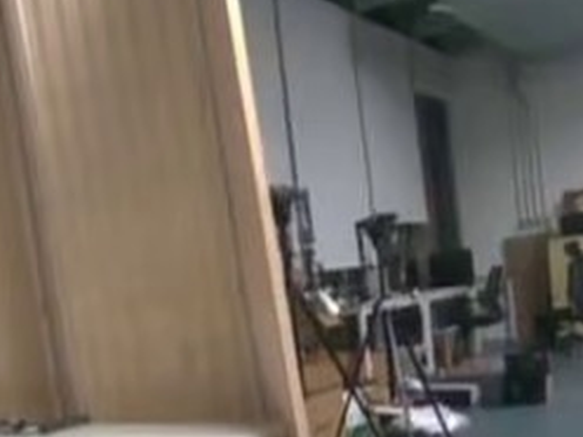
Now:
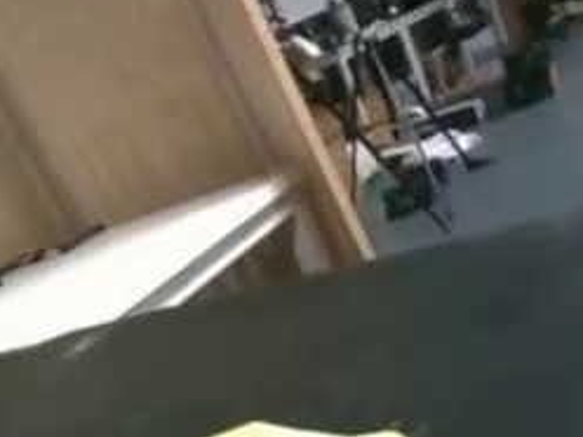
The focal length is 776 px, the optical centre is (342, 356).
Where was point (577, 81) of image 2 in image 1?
[567, 397]
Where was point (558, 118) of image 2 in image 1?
[540, 427]
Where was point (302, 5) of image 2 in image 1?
[340, 259]
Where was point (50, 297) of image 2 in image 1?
out of view
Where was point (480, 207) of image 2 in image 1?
out of view
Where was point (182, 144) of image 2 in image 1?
[186, 368]
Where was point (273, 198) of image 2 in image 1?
out of view
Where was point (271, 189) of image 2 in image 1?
out of view
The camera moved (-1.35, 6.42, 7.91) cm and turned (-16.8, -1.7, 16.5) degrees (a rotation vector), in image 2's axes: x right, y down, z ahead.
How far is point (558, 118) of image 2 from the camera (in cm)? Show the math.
In image 1: (540, 427)
Lens distortion: small
Corrected for the turn = (540, 427) rotated by (16.8, 1.7, -16.5) degrees = (549, 134)
Disparity in y = 134 - 118 = 16 px
Pixels from centre = 134 - 356 = -222 px
Depth = (focal length × move down - pixels from centre × move ahead) / disparity = (776 × 6.42 - (-222) × 7.91) / 16 = (4981.92 - (-1756.02)) / 16 = 6737.94 / 16 = 421.1 cm
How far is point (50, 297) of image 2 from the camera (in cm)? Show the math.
In image 1: out of view, so can't triangulate
Depth ≈ 115.1 cm
